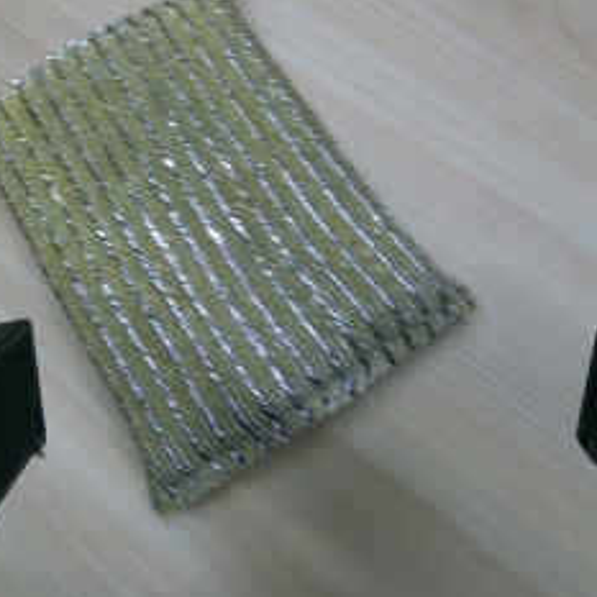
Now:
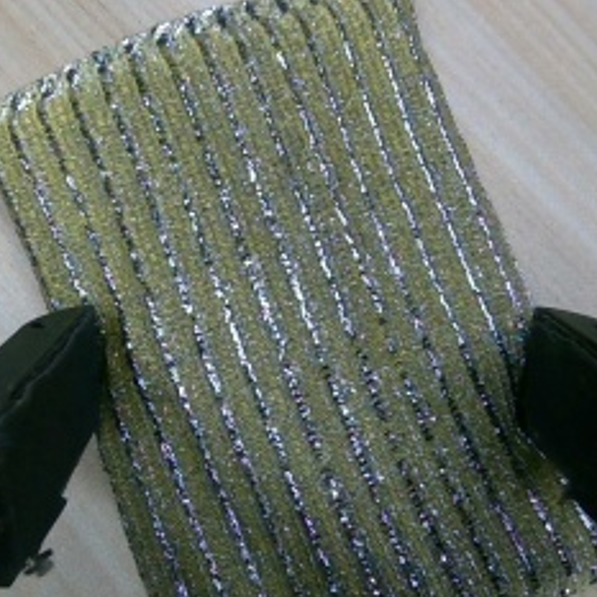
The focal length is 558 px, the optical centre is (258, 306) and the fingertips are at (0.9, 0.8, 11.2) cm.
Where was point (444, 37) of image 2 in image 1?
[265, 12]
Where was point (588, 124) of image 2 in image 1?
[376, 45]
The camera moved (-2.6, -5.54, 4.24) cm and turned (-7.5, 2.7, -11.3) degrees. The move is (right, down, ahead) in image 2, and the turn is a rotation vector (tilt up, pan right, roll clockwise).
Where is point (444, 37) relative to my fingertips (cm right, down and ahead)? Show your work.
In image 1: (265, 12)
Lens distortion: small
Corrected for the turn = (265, 12) rotated by (7.5, -2.7, 11.3) degrees = (308, -82)
Shift in x = 308 - 444 = -136 px
Pixels from centre = 308 - 258 = 50 px
Depth = (focal length × move right - pixels from centre × move ahead) / shift = (558 × (-2.6) - 50 × 4.24) / (-136) = (-1450.8 - 212) / (-136) = -1662.8 / (-136) = 12.2 cm
Right of the camera = (x - centre x) × depth / focal length = (444 - 258) × 12.2 / 558 = 4.1 cm
Down from the camera = (y - centre y) × depth / focal length = (37 - 306) × 12.2 / 558 = -5.9 cm
Offset = (right, down, depth) - fingertips = (4.1, -5.9, 12.2) - (0.9, 0.8, 11.2) = (3.2, -6.7, 1.0) cm
Between the fingers? no
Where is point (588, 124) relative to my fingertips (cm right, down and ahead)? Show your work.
In image 1: (376, 45)
Lens distortion: small
Corrected for the turn = (376, 45) rotated by (7.5, -2.7, 11.3) degrees = (415, -18)
Shift in x = 415 - 588 = -173 px
Pixels from centre = 415 - 258 = 157 px
Depth = (focal length × move right - pixels from centre × move ahead) / shift = (558 × (-2.6) - 157 × 4.24) / (-173) = (-1450.8 - 665.68) / (-173) = -2116.48 / (-173) = 12.2 cm
Right of the camera = (x - centre x) × depth / focal length = (588 - 258) × 12.2 / 558 = 7.2 cm
Down from the camera = (y - centre y) × depth / focal length = (124 - 306) × 12.2 / 558 = -4.0 cm
Offset = (right, down, depth) - fingertips = (7.2, -4.0, 12.2) - (0.9, 0.8, 11.2) = (6.3, -4.8, 1.0) cm
Between the fingers? no
